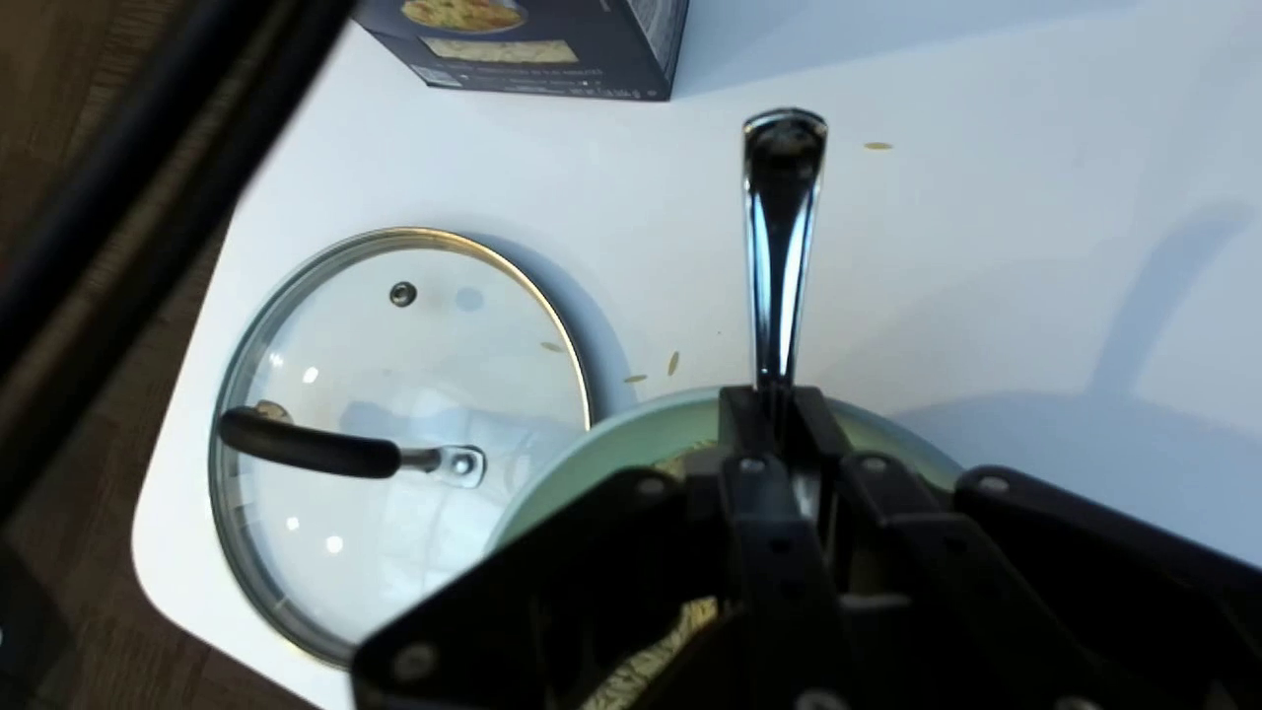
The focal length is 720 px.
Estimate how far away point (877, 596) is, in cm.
10.9
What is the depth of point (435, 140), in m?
0.300
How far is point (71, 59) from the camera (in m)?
1.296
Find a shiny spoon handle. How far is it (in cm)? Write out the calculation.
Pixel: (785, 231)
Edge pixels: (784, 108), (784, 383)
Span in the image = 383 - 108 = 275 px
Physical span ~ 5.9 cm
Depth = focal length * physical span / span in the image = 720 * 5.9 / 275 = 15.4 cm
